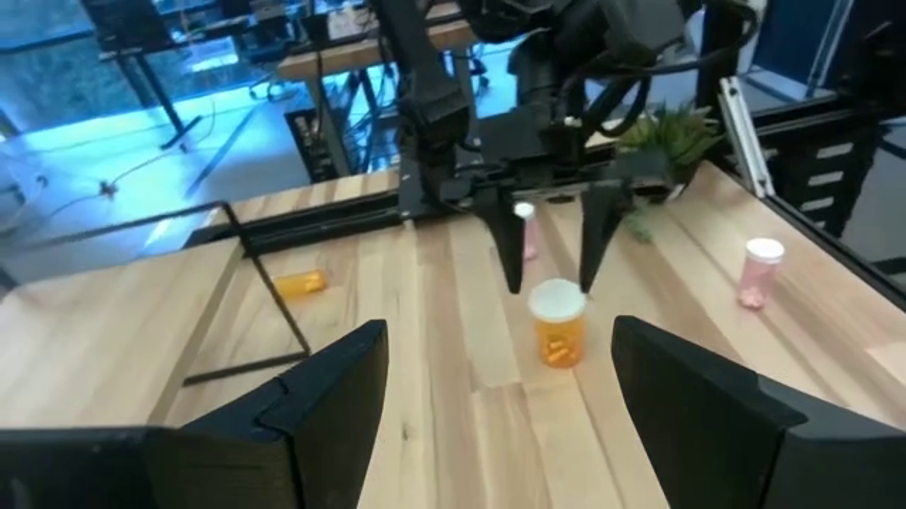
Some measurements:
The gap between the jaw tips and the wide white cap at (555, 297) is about 271 mm.
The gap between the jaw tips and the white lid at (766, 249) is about 365 mm.
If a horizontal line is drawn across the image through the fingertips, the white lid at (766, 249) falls above it.
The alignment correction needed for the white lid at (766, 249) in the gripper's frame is 245 mm to the right and 66 mm down.
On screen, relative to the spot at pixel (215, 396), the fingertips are higher.
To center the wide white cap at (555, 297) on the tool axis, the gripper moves 68 mm to the right and 101 mm down.
